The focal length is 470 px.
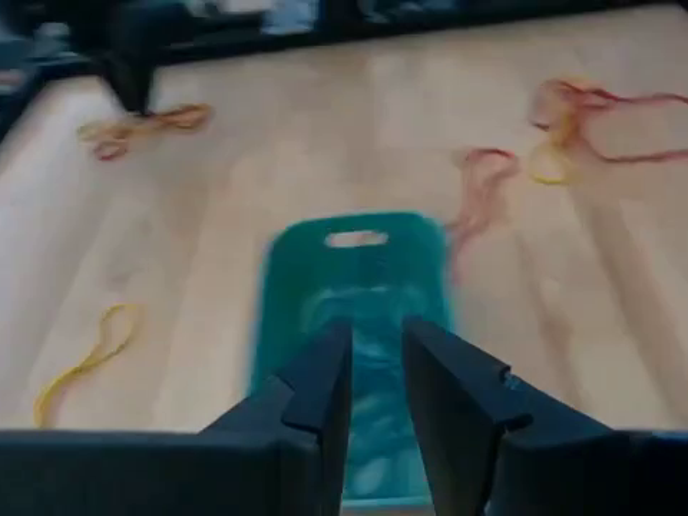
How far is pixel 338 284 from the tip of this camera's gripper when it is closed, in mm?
192

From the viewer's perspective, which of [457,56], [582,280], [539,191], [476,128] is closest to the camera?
[582,280]

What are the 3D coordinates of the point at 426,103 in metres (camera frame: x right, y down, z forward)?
(0.077, -0.145, 0.439)

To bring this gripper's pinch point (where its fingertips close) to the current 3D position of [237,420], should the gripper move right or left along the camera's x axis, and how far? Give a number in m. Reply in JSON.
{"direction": "left", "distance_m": 0.022}

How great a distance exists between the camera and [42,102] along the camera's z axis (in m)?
0.538

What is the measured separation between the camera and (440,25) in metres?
0.518

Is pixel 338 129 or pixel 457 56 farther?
pixel 457 56

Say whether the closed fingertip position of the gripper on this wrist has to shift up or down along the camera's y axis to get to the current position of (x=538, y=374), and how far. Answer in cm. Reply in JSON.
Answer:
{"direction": "down", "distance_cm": 4.5}

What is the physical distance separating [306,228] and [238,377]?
9.9cm

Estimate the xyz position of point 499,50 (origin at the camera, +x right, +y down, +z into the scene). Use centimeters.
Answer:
(16.1, -21.5, 48.4)

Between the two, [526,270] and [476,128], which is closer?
[526,270]

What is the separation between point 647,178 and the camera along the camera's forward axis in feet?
1.134

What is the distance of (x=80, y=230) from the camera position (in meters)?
0.383

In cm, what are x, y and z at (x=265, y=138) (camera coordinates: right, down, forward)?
(-7.4, -11.2, 43.5)

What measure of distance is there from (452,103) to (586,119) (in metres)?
0.115

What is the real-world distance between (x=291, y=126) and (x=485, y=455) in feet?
1.356

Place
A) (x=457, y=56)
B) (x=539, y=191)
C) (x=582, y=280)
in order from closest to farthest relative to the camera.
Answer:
(x=582, y=280)
(x=539, y=191)
(x=457, y=56)

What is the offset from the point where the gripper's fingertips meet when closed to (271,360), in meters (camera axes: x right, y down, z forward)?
(-0.046, 0.033, 0.131)

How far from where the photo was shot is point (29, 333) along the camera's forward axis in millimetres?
320

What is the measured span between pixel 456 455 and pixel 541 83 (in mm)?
446

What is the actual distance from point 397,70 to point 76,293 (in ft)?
1.198

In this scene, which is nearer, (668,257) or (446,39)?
(668,257)

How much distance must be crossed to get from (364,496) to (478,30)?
48.9cm

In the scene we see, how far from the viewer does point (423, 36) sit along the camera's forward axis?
1.710ft

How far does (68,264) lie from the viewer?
0.360 meters

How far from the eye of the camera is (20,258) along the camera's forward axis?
0.370 meters

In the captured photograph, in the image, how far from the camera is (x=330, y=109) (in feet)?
1.487
